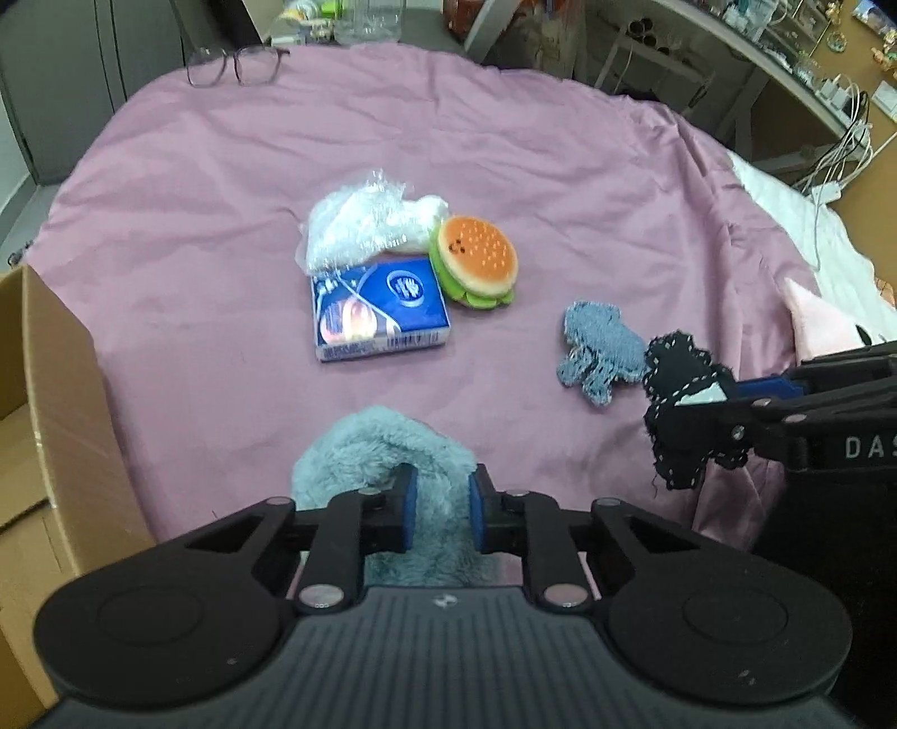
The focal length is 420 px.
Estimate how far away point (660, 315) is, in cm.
27.7
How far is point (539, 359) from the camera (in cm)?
24.5
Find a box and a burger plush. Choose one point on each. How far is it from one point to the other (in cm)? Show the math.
Box: at (378, 307), depth ~ 22.3 cm
Burger plush: at (471, 257), depth ~ 23.5 cm
Gap across the image ~ 6.0 cm
Depth gap = 23.5 - 22.3 = 1.2 cm
Distance = sqrt(gap across the image**2 + depth gap**2) = sqrt(6.0**2 + 1.2**2) = 6.1 cm
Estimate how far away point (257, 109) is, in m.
0.325
